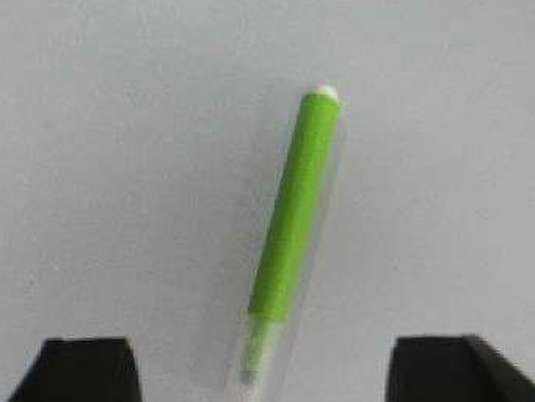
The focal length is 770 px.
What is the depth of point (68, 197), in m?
0.322
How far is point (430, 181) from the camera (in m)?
0.315
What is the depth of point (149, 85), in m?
0.331
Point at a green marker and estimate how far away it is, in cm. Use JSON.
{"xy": [300, 190], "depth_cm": 30.5}
